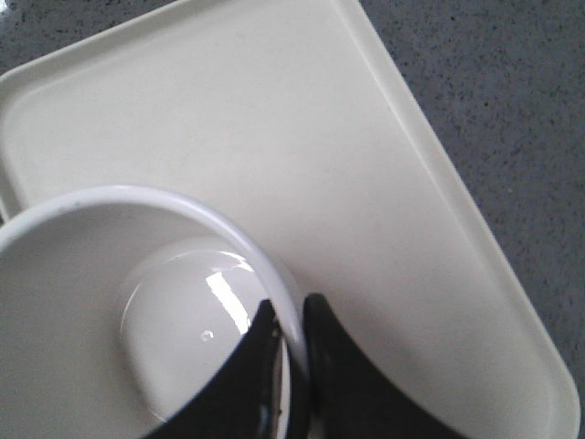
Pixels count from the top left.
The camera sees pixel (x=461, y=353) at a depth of 23.3cm.
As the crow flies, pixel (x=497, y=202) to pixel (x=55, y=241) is 21.7cm.
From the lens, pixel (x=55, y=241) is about 12.6cm away.
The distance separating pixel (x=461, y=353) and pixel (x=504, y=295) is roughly 3.8cm.
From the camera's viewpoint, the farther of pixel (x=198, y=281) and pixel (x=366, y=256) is pixel (x=366, y=256).
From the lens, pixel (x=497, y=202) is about 24.9cm away.
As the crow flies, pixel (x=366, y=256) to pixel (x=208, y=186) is 9.3cm.
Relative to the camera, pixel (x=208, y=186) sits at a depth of 24.0cm.
